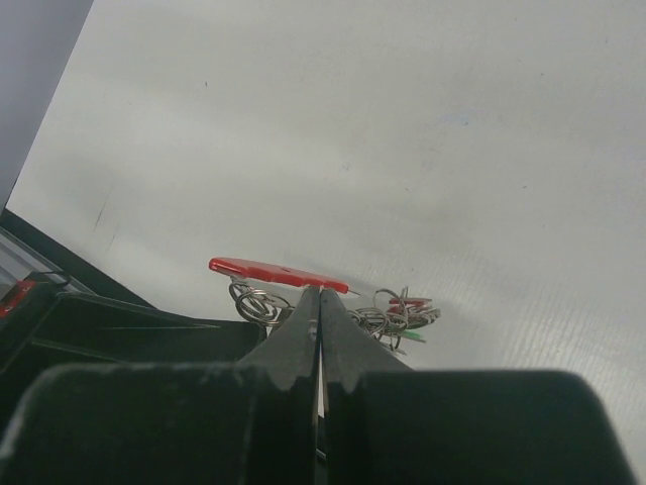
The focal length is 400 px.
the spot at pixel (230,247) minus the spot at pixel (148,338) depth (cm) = 28
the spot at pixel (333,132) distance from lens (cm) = 41
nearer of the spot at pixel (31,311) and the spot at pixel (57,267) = spot at pixel (31,311)
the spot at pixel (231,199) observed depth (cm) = 44
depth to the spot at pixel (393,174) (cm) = 37
